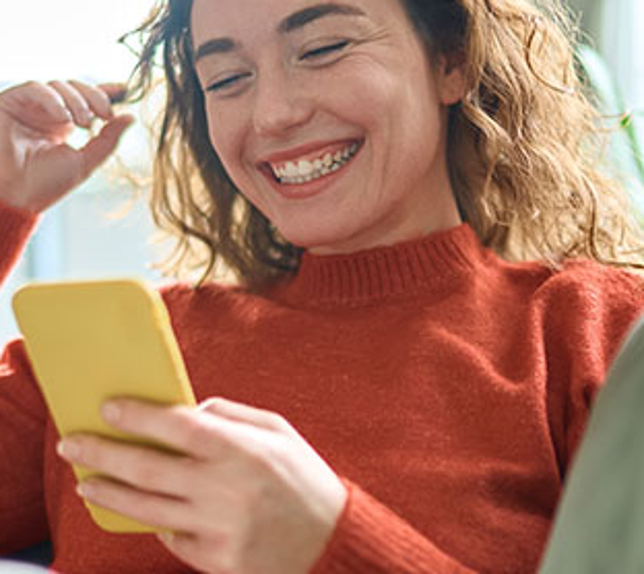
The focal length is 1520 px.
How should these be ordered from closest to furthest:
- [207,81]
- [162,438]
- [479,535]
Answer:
[162,438] < [479,535] < [207,81]

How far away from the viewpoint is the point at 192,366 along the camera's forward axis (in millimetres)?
1286

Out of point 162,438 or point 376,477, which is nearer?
point 162,438

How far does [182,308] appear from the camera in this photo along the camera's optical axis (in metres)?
1.36

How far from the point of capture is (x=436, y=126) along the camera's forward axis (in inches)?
53.3

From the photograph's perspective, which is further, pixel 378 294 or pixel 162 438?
pixel 378 294

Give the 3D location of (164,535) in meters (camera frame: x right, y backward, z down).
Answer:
(-0.10, -0.97, 0.16)

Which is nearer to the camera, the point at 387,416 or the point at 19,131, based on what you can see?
the point at 387,416

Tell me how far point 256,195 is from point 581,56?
70 cm

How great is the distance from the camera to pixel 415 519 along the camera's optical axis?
3.66ft

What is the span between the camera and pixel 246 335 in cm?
130

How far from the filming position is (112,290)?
927 millimetres

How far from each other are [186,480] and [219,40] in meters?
0.49

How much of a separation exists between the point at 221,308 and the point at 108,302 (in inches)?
16.8

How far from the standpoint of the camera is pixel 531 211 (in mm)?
1405

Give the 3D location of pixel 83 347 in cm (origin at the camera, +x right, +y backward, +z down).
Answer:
(-15, -95, 4)

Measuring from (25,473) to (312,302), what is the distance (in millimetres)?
290

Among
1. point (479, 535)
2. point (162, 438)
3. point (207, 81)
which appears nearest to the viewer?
point (162, 438)

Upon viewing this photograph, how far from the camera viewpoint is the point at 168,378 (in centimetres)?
93

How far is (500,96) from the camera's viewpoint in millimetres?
1403

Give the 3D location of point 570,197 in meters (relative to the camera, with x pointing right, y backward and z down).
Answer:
(0.23, -1.43, -0.08)

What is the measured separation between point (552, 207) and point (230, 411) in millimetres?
573

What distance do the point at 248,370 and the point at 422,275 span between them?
170mm
